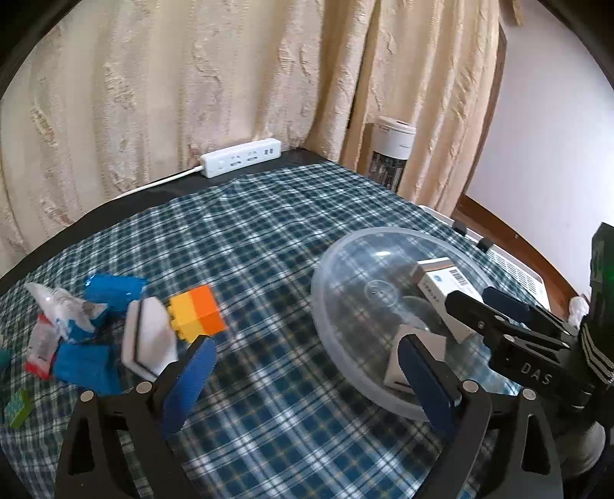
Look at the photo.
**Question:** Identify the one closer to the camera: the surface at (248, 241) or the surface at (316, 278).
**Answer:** Pretty sure it's the surface at (316, 278).

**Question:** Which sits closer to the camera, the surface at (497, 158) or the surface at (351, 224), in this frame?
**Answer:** The surface at (351, 224) is closest.

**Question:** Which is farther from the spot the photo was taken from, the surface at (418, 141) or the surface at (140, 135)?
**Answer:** The surface at (418, 141) is deeper.

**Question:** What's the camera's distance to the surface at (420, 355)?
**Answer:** About 8.4 cm from the camera.

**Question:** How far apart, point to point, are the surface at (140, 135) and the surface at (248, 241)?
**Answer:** They're about 30.1 cm apart.

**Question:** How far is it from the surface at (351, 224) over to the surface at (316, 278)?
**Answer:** Roughly 14.6 cm in a straight line.

